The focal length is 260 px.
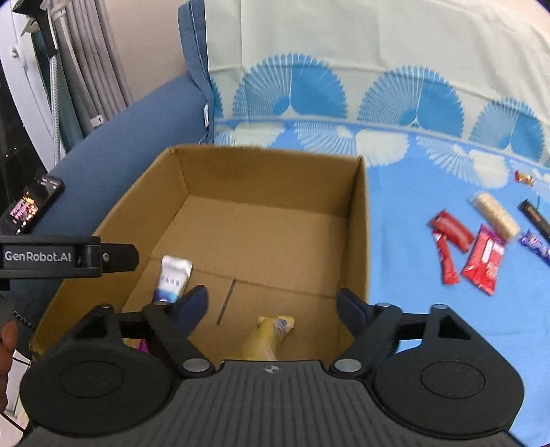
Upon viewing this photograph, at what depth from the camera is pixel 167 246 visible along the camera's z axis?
0.351 meters

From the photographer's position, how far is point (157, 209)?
34.5 centimetres

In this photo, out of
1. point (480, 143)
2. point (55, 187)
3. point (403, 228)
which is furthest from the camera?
point (480, 143)

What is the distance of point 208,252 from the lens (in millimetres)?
342

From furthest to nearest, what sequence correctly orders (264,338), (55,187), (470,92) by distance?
(470,92) → (55,187) → (264,338)

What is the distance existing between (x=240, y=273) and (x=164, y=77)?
0.825 metres

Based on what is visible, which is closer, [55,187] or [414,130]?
[55,187]

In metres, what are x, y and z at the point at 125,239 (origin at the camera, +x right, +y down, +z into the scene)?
(-0.188, 0.012, 0.290)

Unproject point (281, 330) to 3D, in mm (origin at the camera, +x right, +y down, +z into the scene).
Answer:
(8, 97, 235)

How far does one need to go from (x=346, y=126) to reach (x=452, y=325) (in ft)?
1.858

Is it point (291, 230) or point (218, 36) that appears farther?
point (218, 36)

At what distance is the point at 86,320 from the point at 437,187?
0.535m

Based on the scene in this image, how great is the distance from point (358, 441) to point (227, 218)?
1.187ft

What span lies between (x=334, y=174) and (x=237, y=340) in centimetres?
23.1

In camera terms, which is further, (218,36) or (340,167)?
(218,36)

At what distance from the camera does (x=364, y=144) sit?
525 millimetres

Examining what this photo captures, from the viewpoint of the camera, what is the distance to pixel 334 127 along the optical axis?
0.560 metres

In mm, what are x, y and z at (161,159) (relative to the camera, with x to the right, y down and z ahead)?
(-159, -100, 334)

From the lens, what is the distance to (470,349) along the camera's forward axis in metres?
0.051

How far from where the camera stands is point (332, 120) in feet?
1.823

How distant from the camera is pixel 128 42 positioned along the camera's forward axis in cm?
64.8

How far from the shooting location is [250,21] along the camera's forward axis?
0.440 m

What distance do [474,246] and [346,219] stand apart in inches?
9.02
